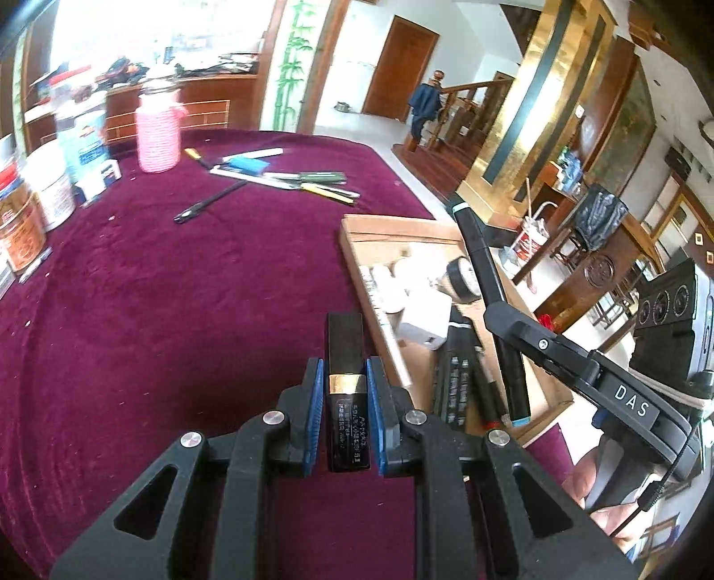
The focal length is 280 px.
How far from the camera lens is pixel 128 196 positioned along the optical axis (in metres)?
0.307

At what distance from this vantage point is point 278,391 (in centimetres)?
20.9

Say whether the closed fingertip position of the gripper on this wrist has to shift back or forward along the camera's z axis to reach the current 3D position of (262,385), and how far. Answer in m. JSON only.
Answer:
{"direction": "forward", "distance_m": 0.077}

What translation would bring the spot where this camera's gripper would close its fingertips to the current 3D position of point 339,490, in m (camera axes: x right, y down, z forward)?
(-0.002, 0.112, 0.036)

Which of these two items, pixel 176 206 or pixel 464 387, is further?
pixel 176 206

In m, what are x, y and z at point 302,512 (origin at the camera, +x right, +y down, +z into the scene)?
(-0.028, 0.156, 0.149)

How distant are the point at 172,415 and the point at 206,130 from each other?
0.566 m

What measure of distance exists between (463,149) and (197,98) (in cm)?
293.1

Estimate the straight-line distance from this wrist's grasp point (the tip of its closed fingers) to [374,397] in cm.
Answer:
4.2

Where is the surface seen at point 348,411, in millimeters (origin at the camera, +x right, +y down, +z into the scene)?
(2, 47, 103)

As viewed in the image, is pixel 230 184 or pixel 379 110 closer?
pixel 230 184

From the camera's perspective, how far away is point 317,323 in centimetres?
26.2

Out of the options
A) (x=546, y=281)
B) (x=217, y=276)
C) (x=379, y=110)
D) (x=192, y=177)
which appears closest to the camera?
(x=217, y=276)

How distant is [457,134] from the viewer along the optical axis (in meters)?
2.844

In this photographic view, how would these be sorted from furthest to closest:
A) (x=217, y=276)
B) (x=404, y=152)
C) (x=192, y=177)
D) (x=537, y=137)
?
(x=404, y=152) → (x=537, y=137) → (x=192, y=177) → (x=217, y=276)

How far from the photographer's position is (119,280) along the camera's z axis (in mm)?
223

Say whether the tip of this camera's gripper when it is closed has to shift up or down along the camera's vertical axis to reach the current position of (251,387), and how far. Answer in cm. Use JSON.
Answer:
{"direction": "down", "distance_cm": 4.0}

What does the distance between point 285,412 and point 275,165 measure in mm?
470

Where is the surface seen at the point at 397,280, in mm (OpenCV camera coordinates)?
(56, -14, 280)

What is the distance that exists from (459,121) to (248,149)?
3.466 meters

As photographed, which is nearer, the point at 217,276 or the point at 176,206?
the point at 217,276

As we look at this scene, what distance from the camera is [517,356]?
0.131 metres

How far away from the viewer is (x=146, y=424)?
154mm

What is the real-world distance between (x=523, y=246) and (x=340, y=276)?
2231 mm

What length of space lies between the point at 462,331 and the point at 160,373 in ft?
0.932

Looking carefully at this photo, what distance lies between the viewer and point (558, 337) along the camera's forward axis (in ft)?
0.353

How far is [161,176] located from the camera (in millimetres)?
355
